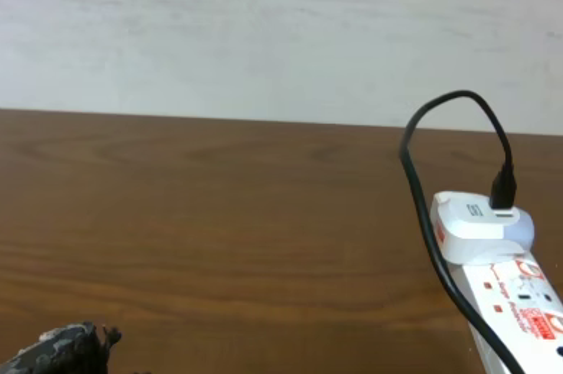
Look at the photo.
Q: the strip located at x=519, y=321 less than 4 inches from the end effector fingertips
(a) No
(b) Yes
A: (a)
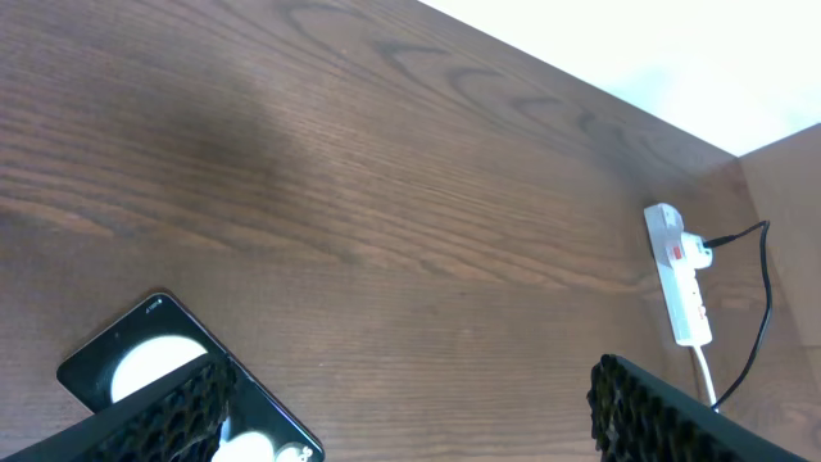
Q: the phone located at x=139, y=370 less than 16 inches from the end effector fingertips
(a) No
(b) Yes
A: (b)
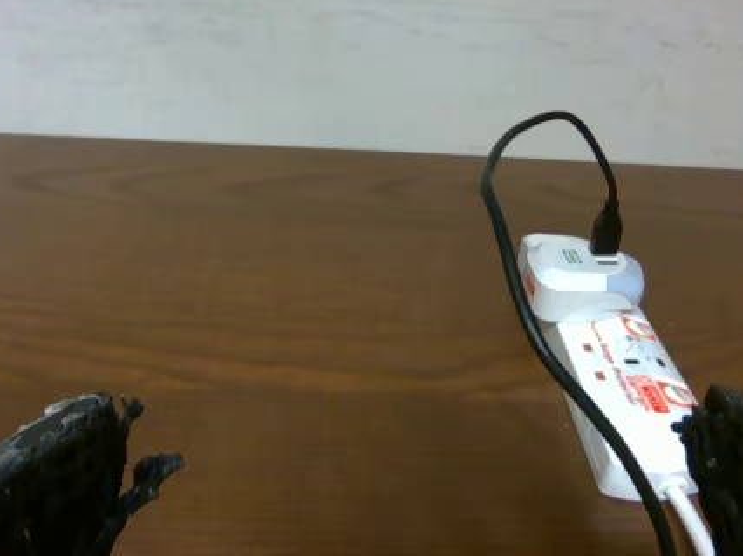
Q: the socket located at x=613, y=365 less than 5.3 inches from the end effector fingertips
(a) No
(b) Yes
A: (a)
